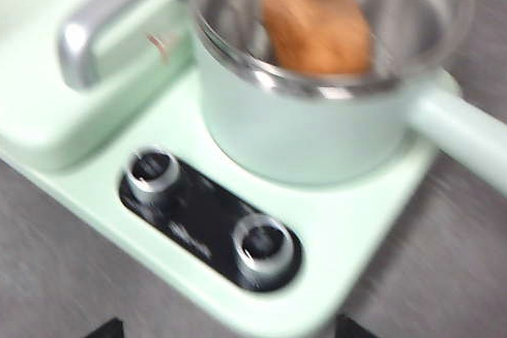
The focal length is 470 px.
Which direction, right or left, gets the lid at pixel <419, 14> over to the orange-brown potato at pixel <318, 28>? left
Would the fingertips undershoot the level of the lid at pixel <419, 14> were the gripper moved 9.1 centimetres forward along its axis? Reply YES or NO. YES.
